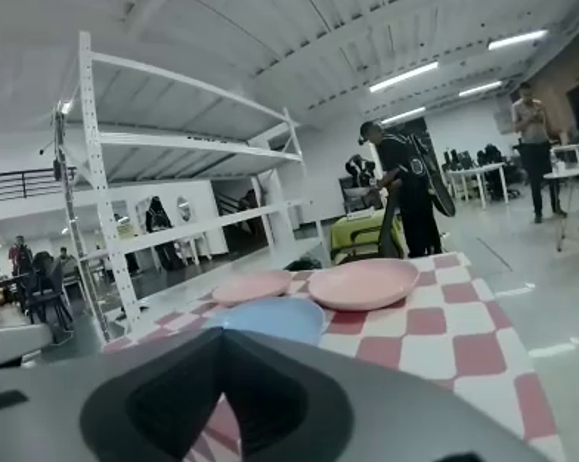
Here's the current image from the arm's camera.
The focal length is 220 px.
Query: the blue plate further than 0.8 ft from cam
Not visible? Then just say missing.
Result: Yes.
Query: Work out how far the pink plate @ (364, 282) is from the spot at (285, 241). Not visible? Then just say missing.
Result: 6.6 ft.
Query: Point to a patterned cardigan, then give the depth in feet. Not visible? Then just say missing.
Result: missing
